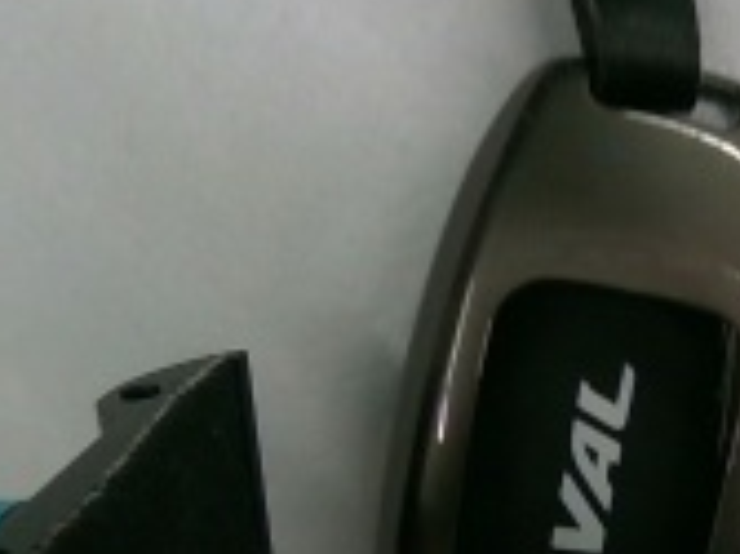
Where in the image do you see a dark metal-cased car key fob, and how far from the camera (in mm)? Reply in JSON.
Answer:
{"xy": [595, 494], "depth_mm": 96}

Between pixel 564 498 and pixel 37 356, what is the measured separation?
0.213ft

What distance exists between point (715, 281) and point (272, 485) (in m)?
0.057

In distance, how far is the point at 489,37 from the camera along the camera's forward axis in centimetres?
11.4

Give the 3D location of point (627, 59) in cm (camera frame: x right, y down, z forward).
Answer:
(2.6, -2.2, 9.6)

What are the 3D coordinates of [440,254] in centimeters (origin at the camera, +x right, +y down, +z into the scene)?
(0.8, -0.2, 10.0)

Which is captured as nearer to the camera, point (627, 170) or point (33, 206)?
point (627, 170)

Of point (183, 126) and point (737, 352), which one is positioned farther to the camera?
point (183, 126)

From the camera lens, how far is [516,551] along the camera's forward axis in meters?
0.097

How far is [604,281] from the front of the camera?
0.092m

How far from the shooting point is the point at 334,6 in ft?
0.385

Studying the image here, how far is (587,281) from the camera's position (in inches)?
3.66

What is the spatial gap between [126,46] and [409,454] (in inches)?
2.35

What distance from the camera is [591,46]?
0.097m

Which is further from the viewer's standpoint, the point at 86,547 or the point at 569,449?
the point at 569,449

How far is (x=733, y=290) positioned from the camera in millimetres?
90

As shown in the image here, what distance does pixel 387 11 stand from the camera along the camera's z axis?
0.116 meters
